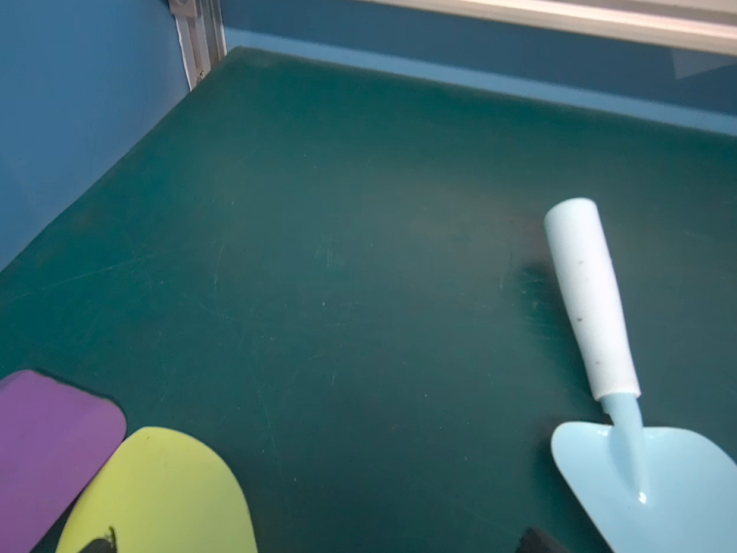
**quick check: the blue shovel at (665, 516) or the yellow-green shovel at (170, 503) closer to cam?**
Closer: the yellow-green shovel

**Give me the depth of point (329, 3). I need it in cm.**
Maybe 35.5 centimeters.

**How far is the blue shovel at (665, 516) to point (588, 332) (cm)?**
Roughly 7.2 centimeters in a straight line.

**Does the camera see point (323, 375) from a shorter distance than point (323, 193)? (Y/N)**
Y

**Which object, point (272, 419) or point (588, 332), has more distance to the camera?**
Point (588, 332), by depth.

